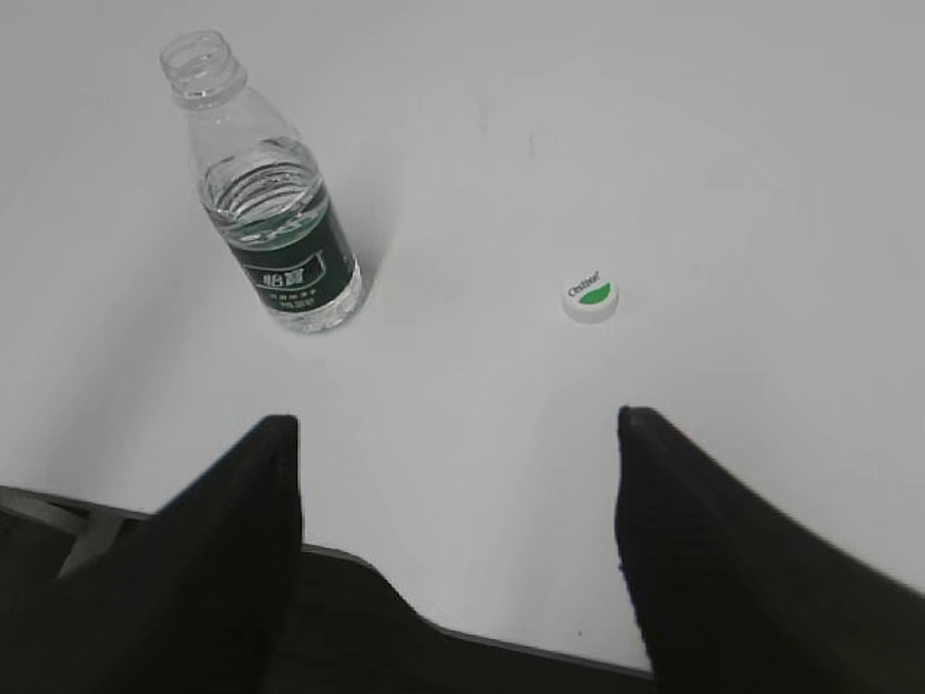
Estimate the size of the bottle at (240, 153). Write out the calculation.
Actual size: about 16.2 cm
Opposite edges: (171, 42), (343, 318)
Size in pixels = sqrt((343 - 171)^2 + (318 - 42)^2) = 325 px
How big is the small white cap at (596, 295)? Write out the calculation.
Actual size: about 3.1 cm
Opposite edges: (564, 307), (617, 289)
Size in pixels = sqrt((617 - 564)^2 + (307 - 289)^2) = 56 px
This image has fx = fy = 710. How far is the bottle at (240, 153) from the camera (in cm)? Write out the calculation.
Depth = focal length * actual size / size in pixels = 710 * 16.2 / 325 = 35.4 cm
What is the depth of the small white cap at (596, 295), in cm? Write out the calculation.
Depth = focal length * actual size / size in pixels = 710 * 3.1 / 56 = 39.3 cm
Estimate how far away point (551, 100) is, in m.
0.506
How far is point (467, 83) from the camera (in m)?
0.527
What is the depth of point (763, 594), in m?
0.069
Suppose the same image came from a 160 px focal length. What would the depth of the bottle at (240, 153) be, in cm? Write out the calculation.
Depth = focal length * actual size / size in pixels = 160 * 16.2 / 325 = 8.0 cm
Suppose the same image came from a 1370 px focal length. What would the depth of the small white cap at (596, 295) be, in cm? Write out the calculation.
Depth = focal length * actual size / size in pixels = 1370 * 3.1 / 56 = 75.8 cm
